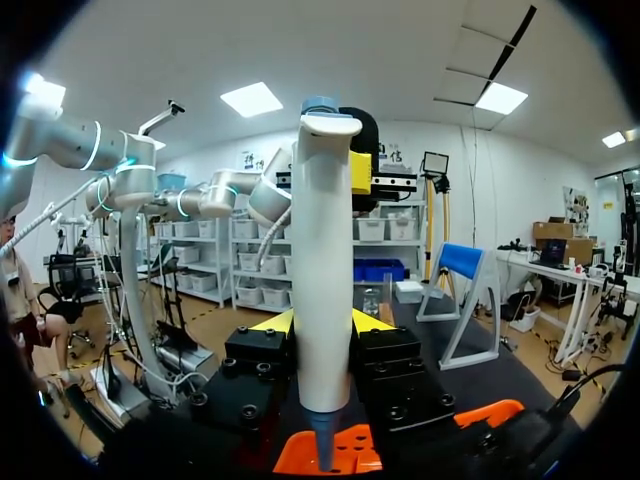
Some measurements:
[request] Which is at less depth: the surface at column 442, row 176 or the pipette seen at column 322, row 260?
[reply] pipette seen at column 322, row 260
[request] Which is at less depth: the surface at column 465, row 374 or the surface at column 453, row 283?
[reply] surface at column 465, row 374
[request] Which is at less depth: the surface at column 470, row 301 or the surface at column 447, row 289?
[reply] surface at column 470, row 301
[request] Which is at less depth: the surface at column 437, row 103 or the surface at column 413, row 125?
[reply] surface at column 437, row 103
